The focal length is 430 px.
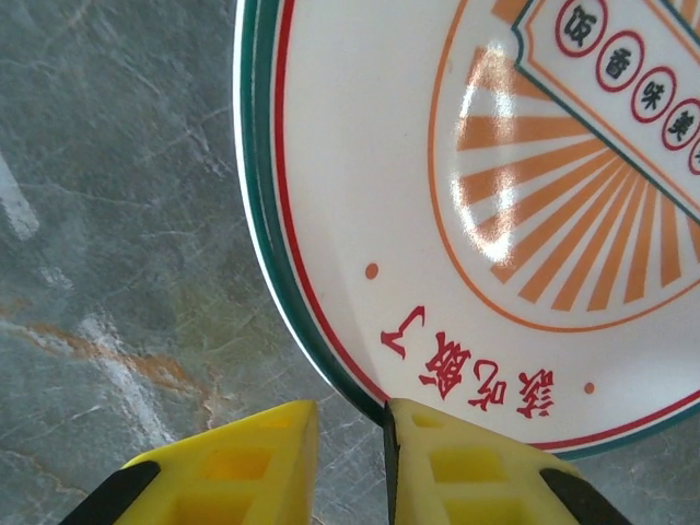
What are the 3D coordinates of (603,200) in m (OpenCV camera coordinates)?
(0.057, -0.014, 0.094)

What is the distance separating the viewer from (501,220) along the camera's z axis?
0.090 m

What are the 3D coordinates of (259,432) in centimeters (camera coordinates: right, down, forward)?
(-1.5, 3.0, 7.5)

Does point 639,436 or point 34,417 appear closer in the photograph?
point 34,417

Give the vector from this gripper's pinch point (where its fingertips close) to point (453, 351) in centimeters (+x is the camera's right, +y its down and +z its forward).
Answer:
(2.3, -1.5, 0.1)

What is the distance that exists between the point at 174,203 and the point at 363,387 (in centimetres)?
5.2

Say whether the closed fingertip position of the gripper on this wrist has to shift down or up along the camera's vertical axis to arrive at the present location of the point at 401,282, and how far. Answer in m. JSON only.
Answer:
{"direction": "up", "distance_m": 0.031}

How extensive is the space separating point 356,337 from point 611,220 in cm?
6.5

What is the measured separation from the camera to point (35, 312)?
0.082 meters

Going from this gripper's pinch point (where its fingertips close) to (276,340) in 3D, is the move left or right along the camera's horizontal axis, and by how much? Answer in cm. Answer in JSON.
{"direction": "left", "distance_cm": 1.7}

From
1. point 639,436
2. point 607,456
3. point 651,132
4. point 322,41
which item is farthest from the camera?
point 607,456

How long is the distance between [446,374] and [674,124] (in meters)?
0.072

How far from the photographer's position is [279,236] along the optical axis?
72 millimetres

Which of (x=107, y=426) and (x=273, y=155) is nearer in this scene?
(x=273, y=155)

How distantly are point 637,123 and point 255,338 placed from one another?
0.094 metres

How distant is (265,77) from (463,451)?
6.6cm

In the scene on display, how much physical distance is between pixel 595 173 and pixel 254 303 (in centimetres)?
7.8

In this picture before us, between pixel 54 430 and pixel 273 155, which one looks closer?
pixel 273 155

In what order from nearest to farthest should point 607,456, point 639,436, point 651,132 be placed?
1. point 651,132
2. point 639,436
3. point 607,456

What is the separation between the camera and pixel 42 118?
0.070 metres

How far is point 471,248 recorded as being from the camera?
9.0cm

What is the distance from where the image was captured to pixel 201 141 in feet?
0.255

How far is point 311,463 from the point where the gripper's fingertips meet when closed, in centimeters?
1.2

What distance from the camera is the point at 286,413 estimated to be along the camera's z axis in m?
0.083

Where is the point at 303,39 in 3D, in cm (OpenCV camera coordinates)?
(-0.6, -3.3, 6.3)

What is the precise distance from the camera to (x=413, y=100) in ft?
0.242

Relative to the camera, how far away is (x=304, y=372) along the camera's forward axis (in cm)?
10.6
